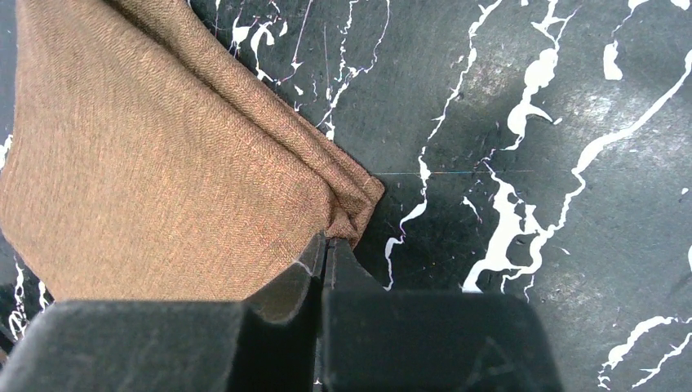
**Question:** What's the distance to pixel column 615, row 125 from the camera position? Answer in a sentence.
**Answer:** I'd estimate 11.2 cm.

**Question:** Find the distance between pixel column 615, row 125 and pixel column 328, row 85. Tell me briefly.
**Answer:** Estimated: 10.4 cm.

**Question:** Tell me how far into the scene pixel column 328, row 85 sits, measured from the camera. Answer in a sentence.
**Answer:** I'd say 15.0 cm.

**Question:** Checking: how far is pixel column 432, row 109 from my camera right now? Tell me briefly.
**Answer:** Roughly 13.4 cm.

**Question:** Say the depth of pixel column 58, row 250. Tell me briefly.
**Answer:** About 25.4 cm.

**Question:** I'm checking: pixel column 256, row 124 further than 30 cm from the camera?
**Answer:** no

